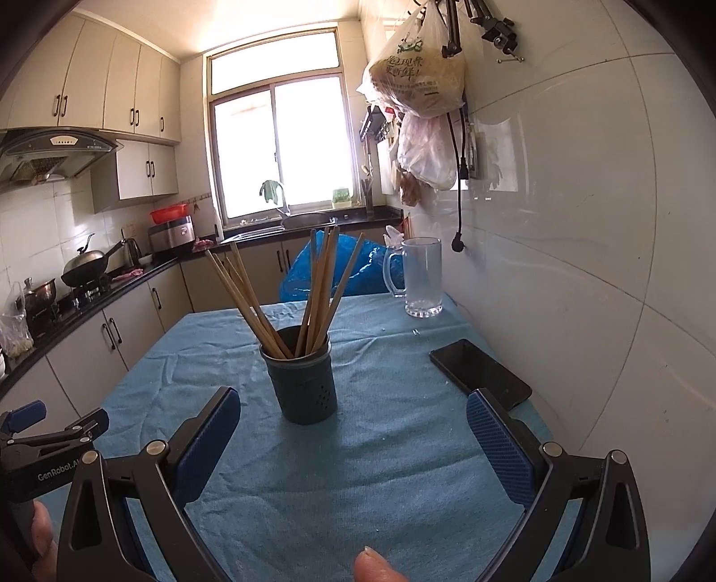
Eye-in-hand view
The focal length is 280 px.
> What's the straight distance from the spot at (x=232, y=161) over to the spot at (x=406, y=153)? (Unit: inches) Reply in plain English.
My estimate is 71.2 in.
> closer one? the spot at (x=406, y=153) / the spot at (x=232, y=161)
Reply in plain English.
It looks like the spot at (x=406, y=153) is nearer.
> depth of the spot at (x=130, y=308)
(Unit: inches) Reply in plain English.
It's about 41.0 in away.
